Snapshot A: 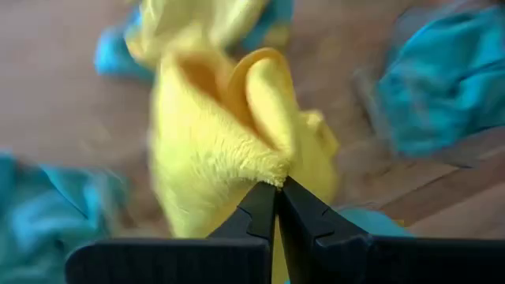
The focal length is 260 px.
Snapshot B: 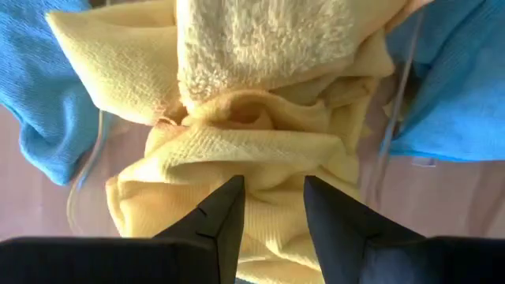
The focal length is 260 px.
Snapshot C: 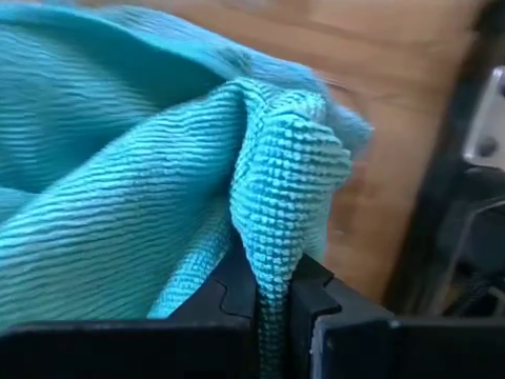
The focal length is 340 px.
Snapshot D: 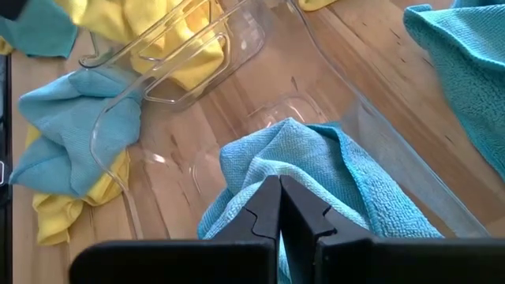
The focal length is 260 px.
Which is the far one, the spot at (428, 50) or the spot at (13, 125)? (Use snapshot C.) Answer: the spot at (428, 50)
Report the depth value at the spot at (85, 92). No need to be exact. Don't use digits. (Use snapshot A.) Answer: thirty-one centimetres
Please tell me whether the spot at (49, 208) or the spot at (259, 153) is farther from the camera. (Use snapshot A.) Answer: the spot at (49, 208)
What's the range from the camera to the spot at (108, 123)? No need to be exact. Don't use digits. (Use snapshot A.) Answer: thirty-one centimetres
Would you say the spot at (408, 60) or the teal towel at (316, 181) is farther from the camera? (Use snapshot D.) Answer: the spot at (408, 60)
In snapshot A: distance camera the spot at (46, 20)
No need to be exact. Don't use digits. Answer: thirty-one centimetres
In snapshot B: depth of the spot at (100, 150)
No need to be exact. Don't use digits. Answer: twenty-four centimetres
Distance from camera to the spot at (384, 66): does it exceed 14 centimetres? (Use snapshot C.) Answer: yep
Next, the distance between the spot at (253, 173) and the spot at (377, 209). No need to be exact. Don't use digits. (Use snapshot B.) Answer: seventeen centimetres
